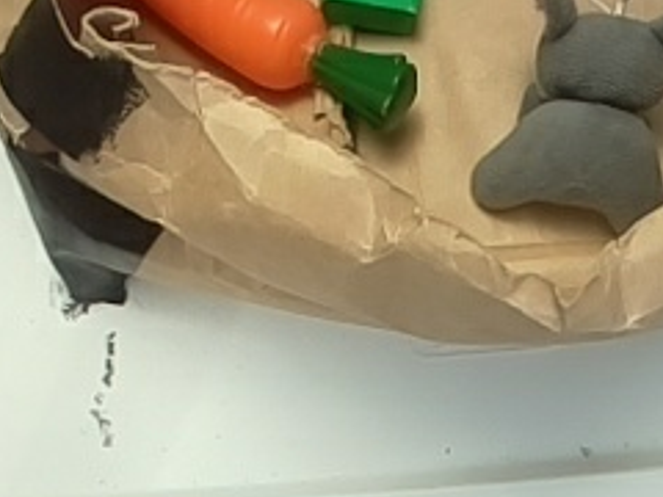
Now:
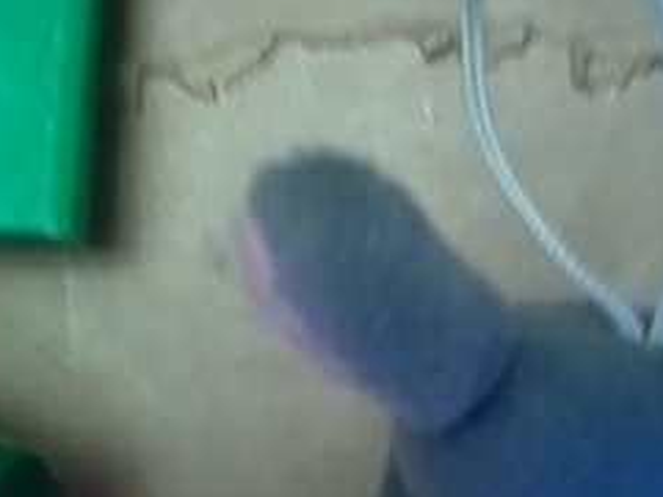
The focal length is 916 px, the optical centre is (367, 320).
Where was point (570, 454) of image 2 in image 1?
[592, 39]
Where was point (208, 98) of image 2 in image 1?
out of view
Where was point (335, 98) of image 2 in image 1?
out of view
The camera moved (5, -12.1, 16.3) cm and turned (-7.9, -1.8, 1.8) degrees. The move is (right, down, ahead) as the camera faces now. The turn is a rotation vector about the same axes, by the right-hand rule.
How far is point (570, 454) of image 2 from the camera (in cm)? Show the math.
Match in image 1: (592, 39)
Lens distortion: small
Without the rotation = (592, 39) rotated by (7.9, 1.8, -1.8) degrees = (625, -117)
Parallax in y = -117 − 454 = -571 px
Pixels from centre = -117 − 320 = -437 px
Depth = (focal length × move down − pixels from centre × move ahead) / parallax = (916 × (-12.1) − (-437) × 16.3) / (-571) = (-11083.6 − (-7123.1)) / (-571) = -3960.5 / (-571) = 6.9 cm
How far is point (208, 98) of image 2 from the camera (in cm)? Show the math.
Match in image 1: out of view, so can't triangulate
Depth ≈ 10.9 cm
